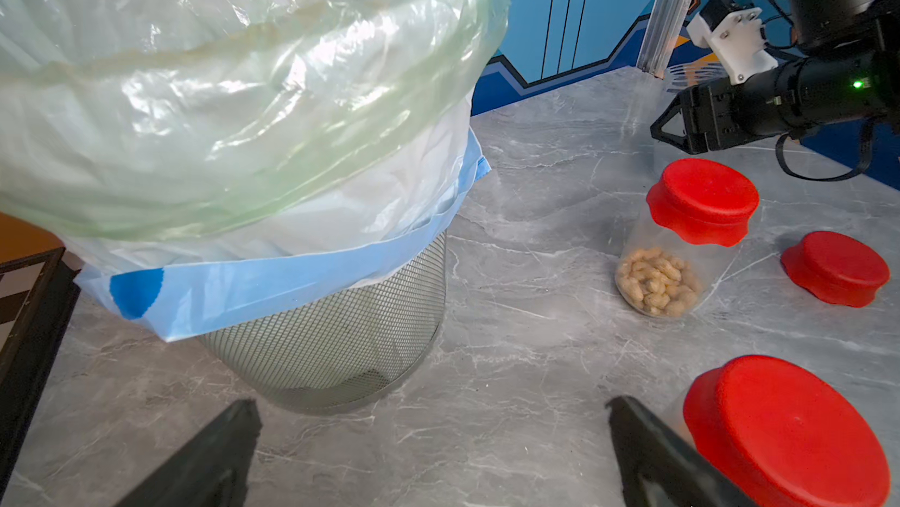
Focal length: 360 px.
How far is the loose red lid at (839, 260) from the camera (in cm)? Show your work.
Physical size ≈ 7.0 cm
Edge pixels: (816, 297), (853, 239)
Size in pixels = √((853 − 816)² + (297 − 239)²) = 69 px
Depth = focal length × physical size / size in pixels = 360 × 7.0 / 69 = 36.5 cm
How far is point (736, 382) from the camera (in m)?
0.187
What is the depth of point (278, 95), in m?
0.103
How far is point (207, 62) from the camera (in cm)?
9.5
